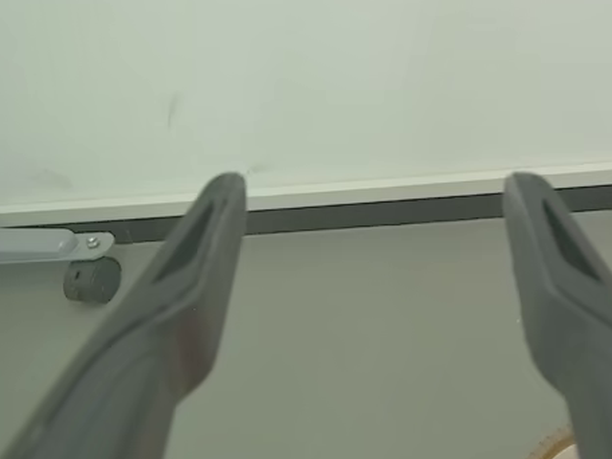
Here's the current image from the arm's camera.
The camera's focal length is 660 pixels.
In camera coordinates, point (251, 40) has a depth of 690 mm.
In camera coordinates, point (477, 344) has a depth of 683 mm.
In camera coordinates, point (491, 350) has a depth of 674 mm.
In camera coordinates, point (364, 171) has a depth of 785 mm.
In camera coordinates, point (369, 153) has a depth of 767 mm.
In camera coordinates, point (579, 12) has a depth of 636 mm.
